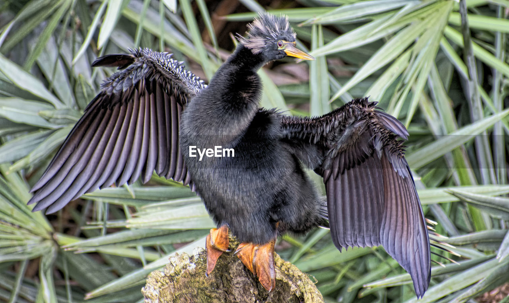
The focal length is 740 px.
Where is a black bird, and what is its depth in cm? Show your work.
Pixel: (257, 163)
Edges: (83, 114), (419, 203)
Size in pixels = √((419 - 83)² + (203 - 114)²) = 348 px
Actual size ≈ 47.0 cm
Depth = focal length · actual size / size in pixels = 740 · 47.0 / 348 = 99.9 cm
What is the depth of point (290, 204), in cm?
100.4
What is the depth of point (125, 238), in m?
1.24
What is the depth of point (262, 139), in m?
0.99
